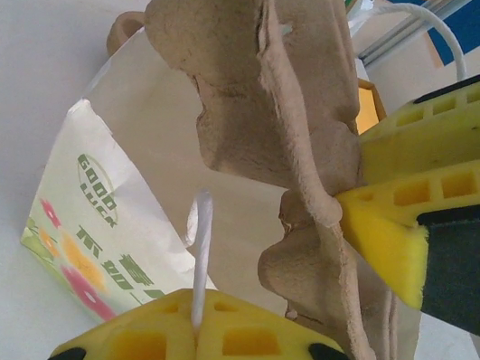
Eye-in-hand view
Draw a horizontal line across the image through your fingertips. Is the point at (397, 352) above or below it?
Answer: The point at (397, 352) appears below the fingertips in the image.
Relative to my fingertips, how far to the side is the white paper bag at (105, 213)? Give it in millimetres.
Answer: I need to move sideways to line up with the white paper bag at (105, 213), and the move is 44 millimetres left.
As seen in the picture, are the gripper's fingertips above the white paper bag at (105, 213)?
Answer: No.
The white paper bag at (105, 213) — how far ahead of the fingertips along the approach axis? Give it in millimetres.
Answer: Along the tool axis, the white paper bag at (105, 213) sits beyond the tool tip by 77 millimetres.
